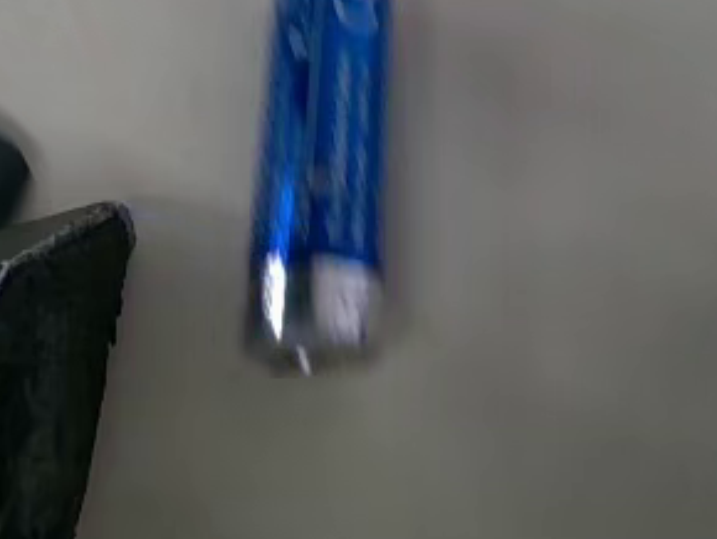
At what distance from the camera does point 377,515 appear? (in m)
roughly 0.097 metres
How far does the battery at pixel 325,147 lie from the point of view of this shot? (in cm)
roughly 10.3 centimetres
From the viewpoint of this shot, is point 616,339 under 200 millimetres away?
yes
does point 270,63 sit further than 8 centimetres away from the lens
yes
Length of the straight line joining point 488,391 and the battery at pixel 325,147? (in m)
roughly 0.031 metres
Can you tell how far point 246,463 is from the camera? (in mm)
roughly 97 millimetres
